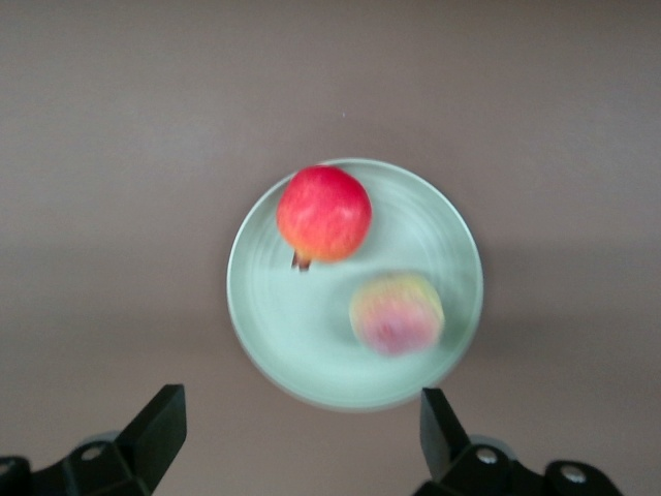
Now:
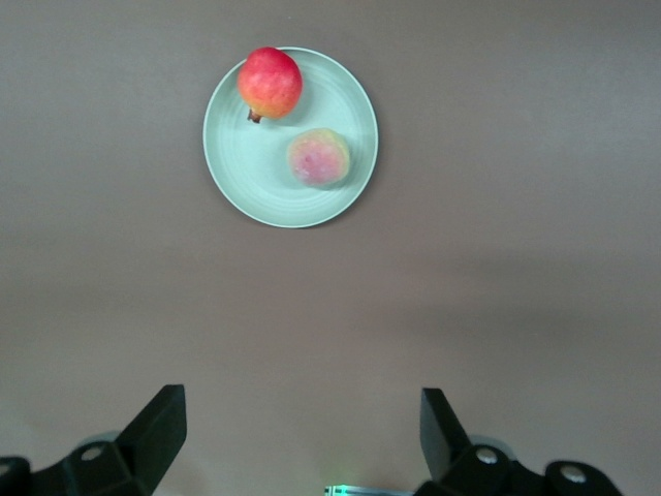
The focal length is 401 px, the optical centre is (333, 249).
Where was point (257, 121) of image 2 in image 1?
[306, 266]
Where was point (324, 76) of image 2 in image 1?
[397, 193]
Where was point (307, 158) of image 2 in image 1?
[385, 327]
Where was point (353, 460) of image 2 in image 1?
out of view
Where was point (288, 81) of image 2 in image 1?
[354, 216]
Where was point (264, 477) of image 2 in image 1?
out of view
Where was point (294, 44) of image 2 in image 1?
[354, 154]
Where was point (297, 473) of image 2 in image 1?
out of view
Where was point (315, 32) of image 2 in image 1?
[381, 133]
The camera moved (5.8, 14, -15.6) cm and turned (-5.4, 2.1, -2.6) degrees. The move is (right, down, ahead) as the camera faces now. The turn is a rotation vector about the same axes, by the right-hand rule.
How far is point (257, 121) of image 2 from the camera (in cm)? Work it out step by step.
Match in image 1: (306, 266)
Lens distortion: small
Without the rotation = (306, 266) rotated by (5.4, -2.1, 2.6) degrees = (291, 227)
Parallax in y = 227 - 121 = 106 px
Pixels from centre = 227 - 249 = -22 px
Depth = (focal length * move down - pixels from centre * move ahead) / parallax = (401 * 14 - (-22) * (-15.6)) / 106 = (5614 - 343.2) / 106 = 5270.8 / 106 = 49.7 cm
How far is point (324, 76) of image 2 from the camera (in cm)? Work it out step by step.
Match in image 1: (397, 193)
Lens distortion: small
Without the rotation = (397, 193) rotated by (5.4, -2.1, 2.6) degrees = (386, 157)
Parallax in y = 157 - 76 = 81 px
Pixels from centre = 157 - 249 = -92 px
Depth = (focal length * move down - pixels from centre * move ahead) / parallax = (401 * 14 - (-92) * (-15.6)) / 81 = (5614 - 1435.2) / 81 = 4178.8 / 81 = 51.6 cm
